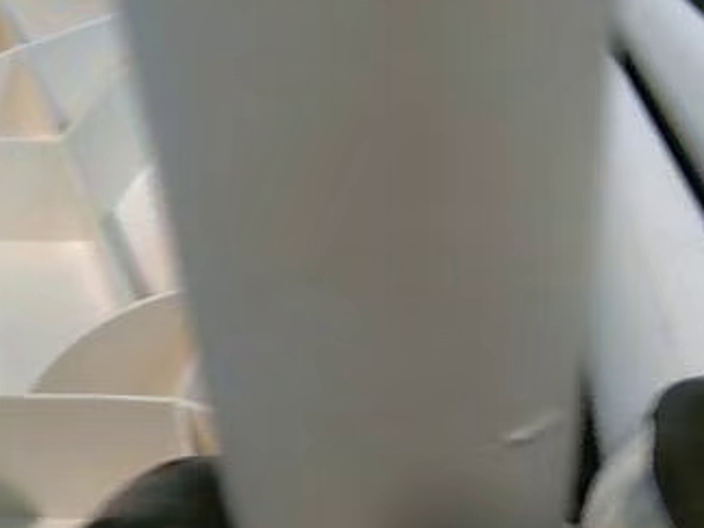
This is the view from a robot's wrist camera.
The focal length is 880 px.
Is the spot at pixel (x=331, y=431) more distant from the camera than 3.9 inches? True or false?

False.

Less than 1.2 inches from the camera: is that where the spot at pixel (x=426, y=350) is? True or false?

False.

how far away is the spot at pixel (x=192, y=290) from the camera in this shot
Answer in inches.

2.4 inches.

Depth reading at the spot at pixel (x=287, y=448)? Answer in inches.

2.8 inches.

